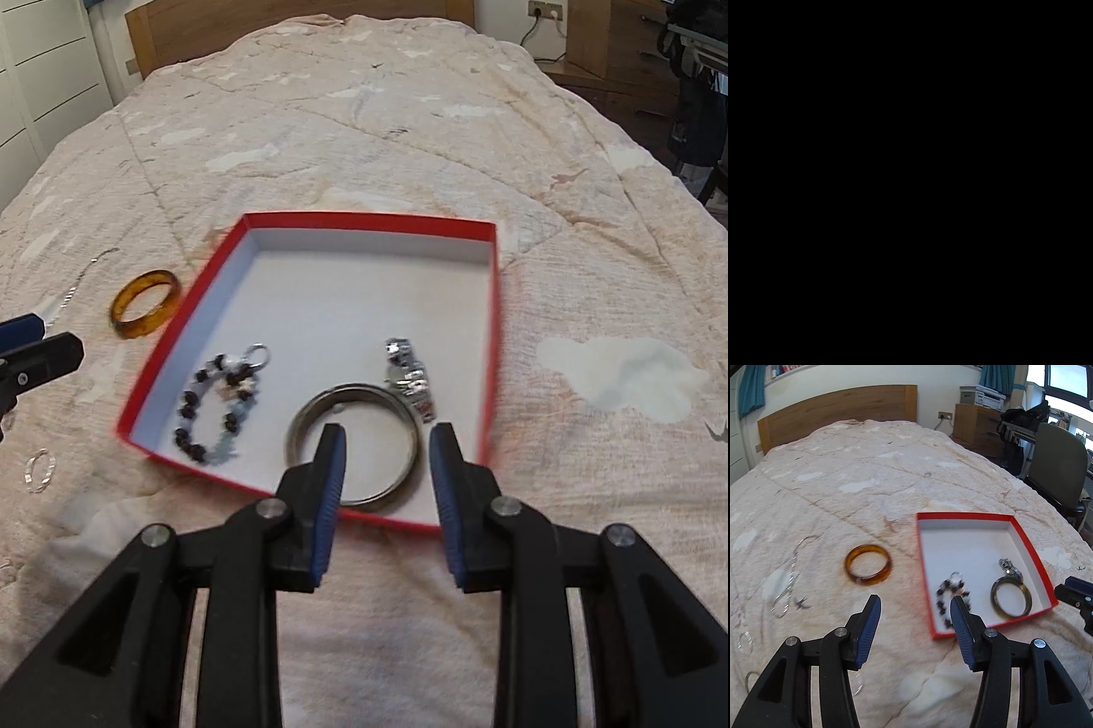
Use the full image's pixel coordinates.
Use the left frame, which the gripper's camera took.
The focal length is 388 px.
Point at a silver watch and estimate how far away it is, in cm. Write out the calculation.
Location: (409, 378)
Endpoints: (387, 384), (427, 376)
Apparent span = sqrt((427 - 387)**2 + (384 - 376)**2) = 41 px
Actual span ~ 2.4 cm
Depth = focal length * actual span / apparent span = 388 * 2.4 / 41 = 22.7 cm
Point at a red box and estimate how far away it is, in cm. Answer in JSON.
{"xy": [491, 312], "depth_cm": 23.2}
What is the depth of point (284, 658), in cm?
12.6
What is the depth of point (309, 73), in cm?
80.5
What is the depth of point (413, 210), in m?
0.33
